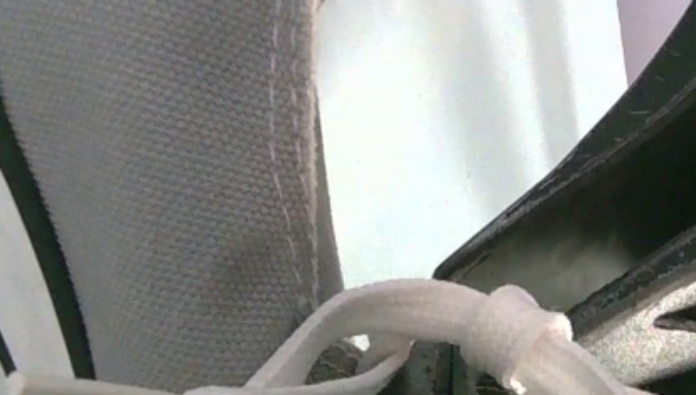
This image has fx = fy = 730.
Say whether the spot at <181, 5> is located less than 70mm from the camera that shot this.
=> nope
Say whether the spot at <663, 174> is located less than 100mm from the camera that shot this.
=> nope
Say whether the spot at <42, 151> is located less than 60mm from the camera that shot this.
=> nope
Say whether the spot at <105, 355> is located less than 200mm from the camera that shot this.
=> yep
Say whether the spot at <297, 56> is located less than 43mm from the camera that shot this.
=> nope
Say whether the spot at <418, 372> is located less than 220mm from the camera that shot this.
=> yep
